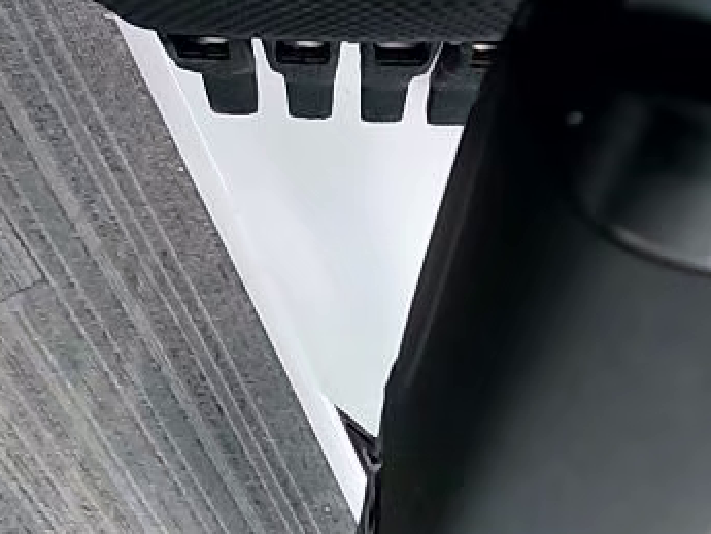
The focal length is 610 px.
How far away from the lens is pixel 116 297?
56.6 cm

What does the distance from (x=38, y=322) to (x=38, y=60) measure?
223mm

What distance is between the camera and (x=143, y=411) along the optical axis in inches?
23.74

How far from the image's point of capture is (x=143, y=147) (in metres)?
0.547

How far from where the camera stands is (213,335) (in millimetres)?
622

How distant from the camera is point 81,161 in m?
0.525

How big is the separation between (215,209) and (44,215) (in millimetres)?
143

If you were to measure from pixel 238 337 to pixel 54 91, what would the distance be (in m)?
0.288

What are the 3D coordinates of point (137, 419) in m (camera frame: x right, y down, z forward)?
(-0.211, 0.146, 0.603)

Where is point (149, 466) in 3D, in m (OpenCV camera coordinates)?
(-0.203, 0.196, 0.620)

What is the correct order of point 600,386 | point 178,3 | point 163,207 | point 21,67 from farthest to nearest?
point 163,207 → point 21,67 → point 178,3 → point 600,386

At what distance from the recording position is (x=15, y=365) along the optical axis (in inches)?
21.15

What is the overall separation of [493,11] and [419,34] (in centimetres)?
1.3

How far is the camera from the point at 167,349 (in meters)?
0.602

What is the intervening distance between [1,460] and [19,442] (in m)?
0.020

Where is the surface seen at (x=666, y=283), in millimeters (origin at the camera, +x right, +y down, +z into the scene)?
(19, 1, 37)

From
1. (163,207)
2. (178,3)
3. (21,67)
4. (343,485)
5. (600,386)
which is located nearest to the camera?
(600,386)

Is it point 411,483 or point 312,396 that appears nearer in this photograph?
point 411,483

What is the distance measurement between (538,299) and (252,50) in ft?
0.360

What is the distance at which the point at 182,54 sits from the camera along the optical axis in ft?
0.405

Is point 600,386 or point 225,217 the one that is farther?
point 225,217

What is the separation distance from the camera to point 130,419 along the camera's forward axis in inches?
23.58

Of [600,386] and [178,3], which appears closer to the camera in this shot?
[600,386]
